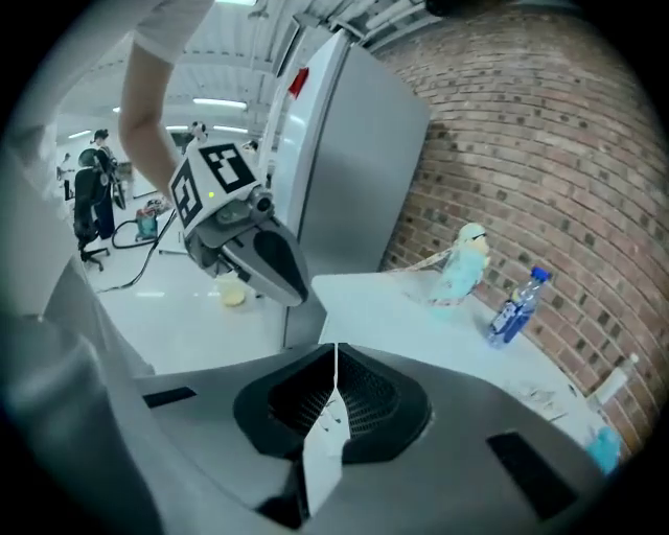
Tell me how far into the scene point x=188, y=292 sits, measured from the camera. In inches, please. 40.9
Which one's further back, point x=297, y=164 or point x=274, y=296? point x=297, y=164
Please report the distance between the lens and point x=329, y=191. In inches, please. 20.6
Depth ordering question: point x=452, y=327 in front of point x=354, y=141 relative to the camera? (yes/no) yes
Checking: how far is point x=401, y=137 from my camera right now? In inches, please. 20.7
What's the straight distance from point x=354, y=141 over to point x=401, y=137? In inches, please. 9.8
